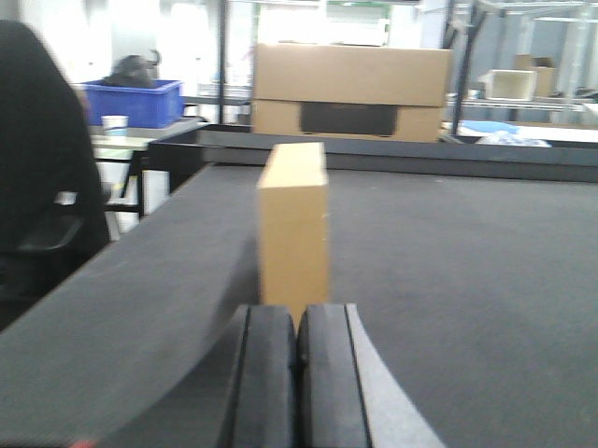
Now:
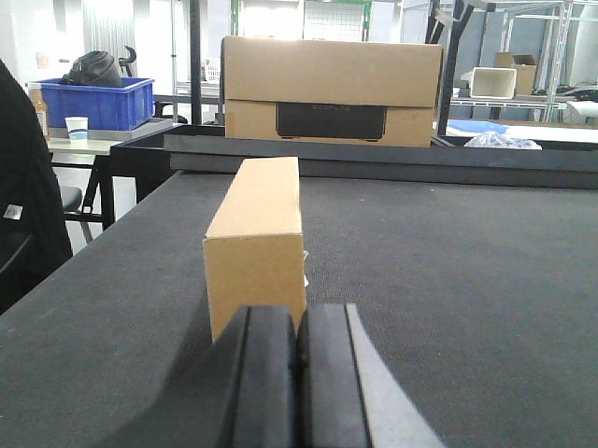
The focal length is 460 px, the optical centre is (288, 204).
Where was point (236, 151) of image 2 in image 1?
[263, 145]
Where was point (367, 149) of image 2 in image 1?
[380, 144]
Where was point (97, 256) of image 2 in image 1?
[150, 227]
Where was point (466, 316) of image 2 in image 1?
[454, 274]
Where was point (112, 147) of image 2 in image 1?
[149, 143]
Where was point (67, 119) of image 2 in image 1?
[103, 118]
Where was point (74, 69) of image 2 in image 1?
[113, 72]
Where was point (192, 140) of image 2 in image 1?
[223, 135]
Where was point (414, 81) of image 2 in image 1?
[423, 83]
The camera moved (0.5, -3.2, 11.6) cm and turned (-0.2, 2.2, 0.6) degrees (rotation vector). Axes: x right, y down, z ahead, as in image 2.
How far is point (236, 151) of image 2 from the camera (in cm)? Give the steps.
Same point in image 1: (263, 145)
Lens distortion: small
Without the rotation = (263, 145) rotated by (0.2, -2.2, -0.6) degrees = (245, 144)
Shift in x = 245 - 236 = 9 px, too small to triangulate
Estimated depth ≈ 102.0 cm
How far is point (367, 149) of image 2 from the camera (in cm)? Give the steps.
Same point in image 1: (380, 144)
Lens distortion: small
Without the rotation = (380, 144) rotated by (0.2, -2.2, -0.6) degrees = (361, 142)
Shift in y = 142 - 149 = -7 px, too small to triangulate
Estimated depth ≈ 102.1 cm
